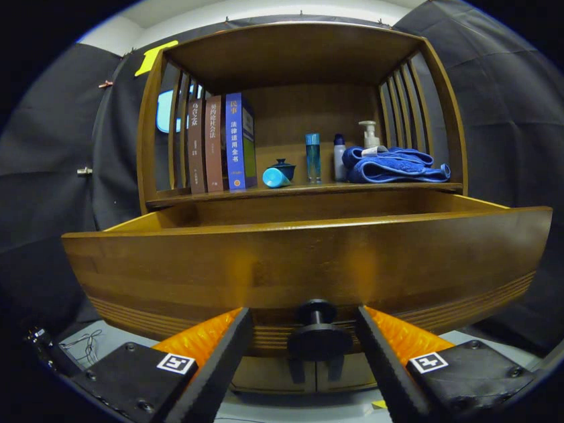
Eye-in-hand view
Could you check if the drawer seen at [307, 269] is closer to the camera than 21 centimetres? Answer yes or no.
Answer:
Yes.
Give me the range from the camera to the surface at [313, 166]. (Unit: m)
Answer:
0.542 metres.
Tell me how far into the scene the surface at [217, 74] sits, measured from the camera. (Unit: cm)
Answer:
46.2 centimetres.
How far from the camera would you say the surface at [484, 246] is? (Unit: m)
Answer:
0.113 metres.
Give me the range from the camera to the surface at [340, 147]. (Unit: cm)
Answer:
51.8 centimetres.
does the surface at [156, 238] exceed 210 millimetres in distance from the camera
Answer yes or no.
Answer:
No.
